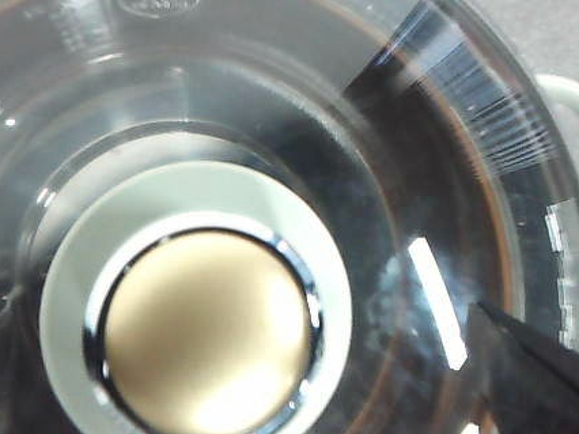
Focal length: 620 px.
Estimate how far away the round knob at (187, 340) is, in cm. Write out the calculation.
Actual size ~ 3.8 cm
Opposite edges: (107, 357), (308, 317)
Size in the image = sqrt((308 - 107)**2 + (357 - 317)**2) = 205 px
Distance from the camera = focal length * actual size / size in the image = 620 * 3.8 / 205 = 11.5 cm
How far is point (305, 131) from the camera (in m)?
0.271
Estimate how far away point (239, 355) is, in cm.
11.6
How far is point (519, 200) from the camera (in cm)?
19.5
